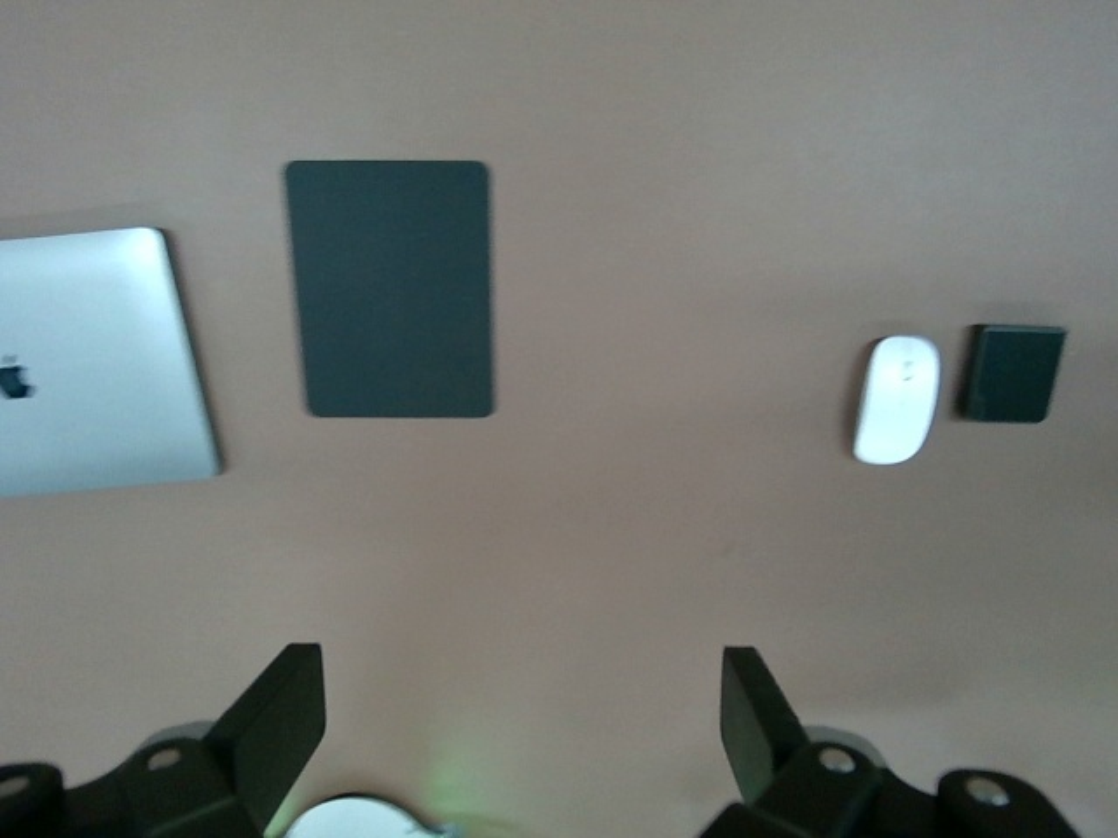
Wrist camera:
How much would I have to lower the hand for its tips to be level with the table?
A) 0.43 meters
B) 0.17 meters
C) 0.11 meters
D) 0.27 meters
A
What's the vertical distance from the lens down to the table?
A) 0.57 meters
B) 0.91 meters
A
